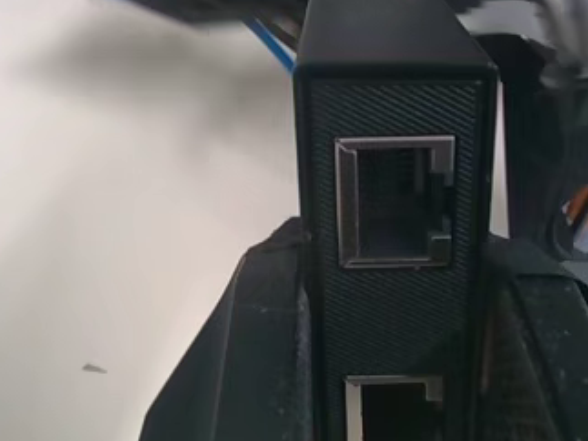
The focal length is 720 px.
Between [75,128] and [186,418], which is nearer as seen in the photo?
[186,418]

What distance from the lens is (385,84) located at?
7.4 cm

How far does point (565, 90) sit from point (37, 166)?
261 mm

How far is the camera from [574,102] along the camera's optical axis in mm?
371

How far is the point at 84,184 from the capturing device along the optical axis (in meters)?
0.27

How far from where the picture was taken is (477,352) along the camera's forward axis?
3.15 inches

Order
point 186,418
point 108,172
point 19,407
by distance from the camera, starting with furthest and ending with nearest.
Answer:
point 108,172 > point 19,407 > point 186,418

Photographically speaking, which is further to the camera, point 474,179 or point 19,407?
point 19,407

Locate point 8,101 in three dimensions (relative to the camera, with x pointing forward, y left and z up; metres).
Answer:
(0.279, 0.110, 0.046)

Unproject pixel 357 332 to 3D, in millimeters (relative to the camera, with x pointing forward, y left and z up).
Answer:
(82, -7, -13)

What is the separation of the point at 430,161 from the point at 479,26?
28.9 cm

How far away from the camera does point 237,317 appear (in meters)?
0.07

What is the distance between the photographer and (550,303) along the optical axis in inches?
2.80

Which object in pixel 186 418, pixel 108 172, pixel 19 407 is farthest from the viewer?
pixel 108 172

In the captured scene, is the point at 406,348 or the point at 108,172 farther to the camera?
the point at 108,172

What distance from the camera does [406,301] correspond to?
81 millimetres

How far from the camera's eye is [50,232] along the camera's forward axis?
0.25 m

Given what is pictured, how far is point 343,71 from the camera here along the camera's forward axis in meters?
0.07

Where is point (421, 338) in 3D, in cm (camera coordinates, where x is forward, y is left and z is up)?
(8.1, -1.4, -1.3)

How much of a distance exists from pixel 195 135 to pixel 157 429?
27.7 cm

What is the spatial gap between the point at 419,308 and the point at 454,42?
0.100ft

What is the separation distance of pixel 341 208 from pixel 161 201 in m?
0.22

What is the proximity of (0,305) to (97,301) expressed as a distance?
3.1 cm
